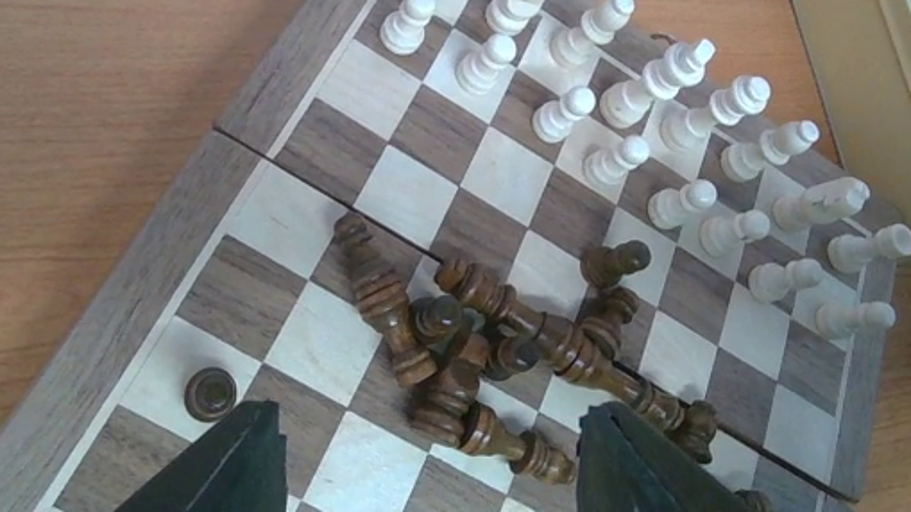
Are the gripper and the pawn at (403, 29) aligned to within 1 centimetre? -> No.
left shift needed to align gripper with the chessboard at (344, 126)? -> Yes.
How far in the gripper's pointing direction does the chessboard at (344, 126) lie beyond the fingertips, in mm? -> 165
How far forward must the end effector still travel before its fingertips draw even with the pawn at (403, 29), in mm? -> 187
